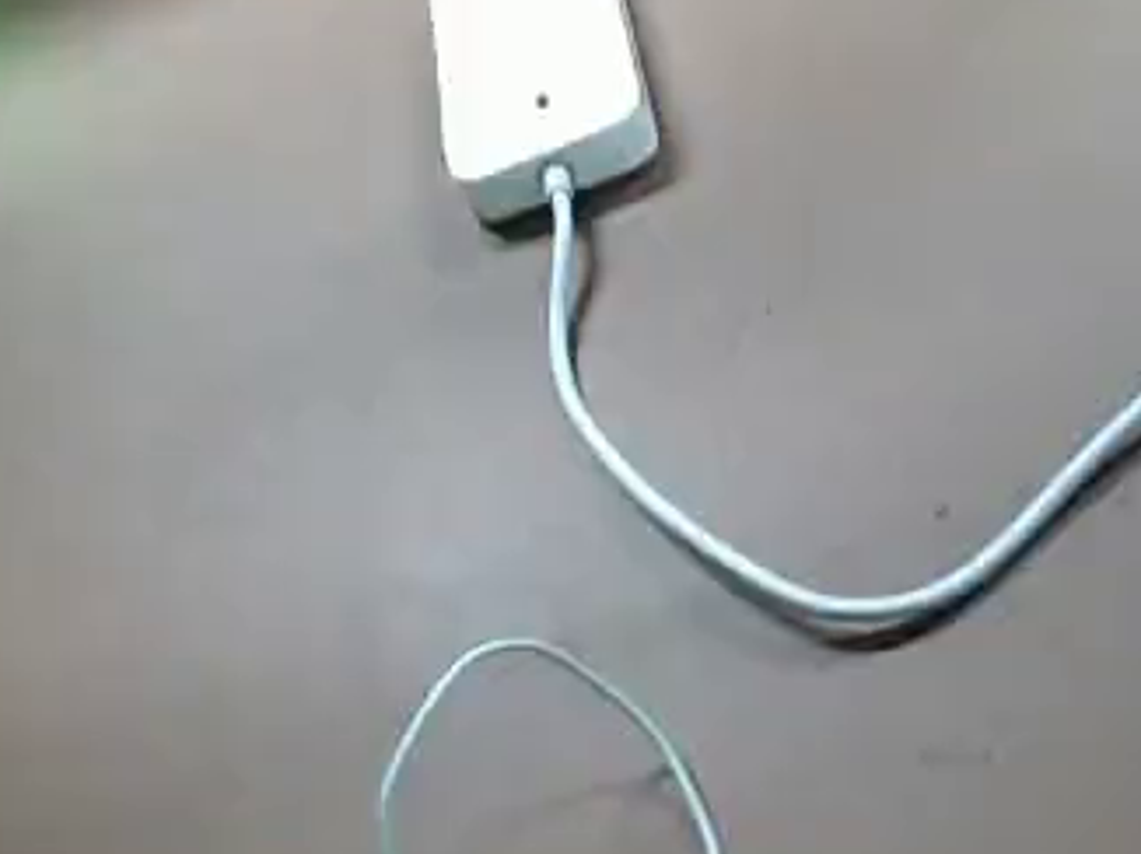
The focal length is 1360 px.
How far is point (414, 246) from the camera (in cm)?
60.1
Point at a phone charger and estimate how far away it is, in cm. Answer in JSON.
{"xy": [540, 85], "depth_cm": 57.8}
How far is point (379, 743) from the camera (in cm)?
47.7
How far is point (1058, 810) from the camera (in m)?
0.39
